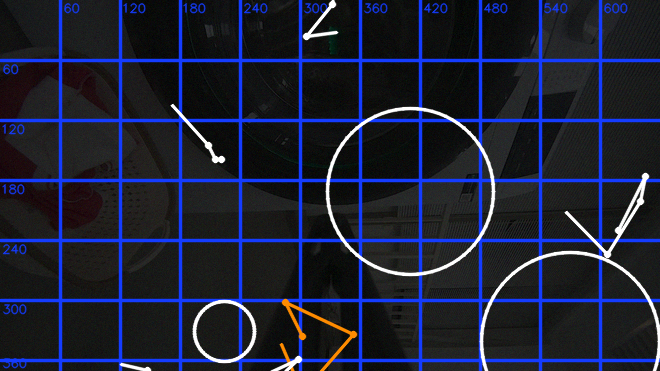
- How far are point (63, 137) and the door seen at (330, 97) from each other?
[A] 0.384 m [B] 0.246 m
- A
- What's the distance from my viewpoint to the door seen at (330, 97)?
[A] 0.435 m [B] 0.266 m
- A
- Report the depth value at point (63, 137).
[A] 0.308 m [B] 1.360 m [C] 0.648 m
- A
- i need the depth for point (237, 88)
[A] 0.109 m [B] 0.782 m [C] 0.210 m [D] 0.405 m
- D
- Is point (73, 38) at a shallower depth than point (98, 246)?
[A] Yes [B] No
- A
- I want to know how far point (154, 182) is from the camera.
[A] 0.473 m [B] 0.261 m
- A
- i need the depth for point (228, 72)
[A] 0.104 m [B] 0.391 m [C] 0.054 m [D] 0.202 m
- B
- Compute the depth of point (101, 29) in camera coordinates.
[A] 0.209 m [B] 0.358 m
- B
